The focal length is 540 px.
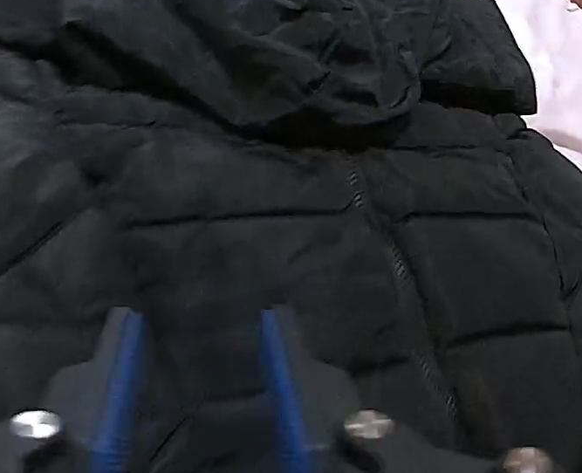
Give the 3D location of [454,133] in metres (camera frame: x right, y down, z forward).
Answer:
(0.123, -0.074, 0.384)

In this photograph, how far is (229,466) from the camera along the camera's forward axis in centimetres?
18.9

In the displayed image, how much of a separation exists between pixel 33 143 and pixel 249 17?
152mm

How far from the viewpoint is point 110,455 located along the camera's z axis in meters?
0.076

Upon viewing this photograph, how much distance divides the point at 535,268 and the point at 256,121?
0.190 metres

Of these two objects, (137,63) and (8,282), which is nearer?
(8,282)

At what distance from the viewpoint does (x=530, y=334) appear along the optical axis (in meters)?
0.270

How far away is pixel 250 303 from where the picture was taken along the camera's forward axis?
9.09 inches

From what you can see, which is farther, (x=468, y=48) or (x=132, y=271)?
(x=468, y=48)

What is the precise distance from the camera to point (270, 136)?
0.302 meters

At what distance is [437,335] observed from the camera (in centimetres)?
25.2

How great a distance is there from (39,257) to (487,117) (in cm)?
36.4

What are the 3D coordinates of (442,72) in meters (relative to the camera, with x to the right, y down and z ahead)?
(0.124, -0.125, 0.401)

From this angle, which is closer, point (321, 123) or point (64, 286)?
point (64, 286)

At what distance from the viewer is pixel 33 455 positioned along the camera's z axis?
0.229 feet

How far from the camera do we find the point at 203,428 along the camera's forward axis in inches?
7.66

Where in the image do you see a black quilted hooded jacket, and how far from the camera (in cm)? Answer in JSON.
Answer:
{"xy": [222, 178], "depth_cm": 26.7}

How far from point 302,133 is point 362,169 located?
4.1cm
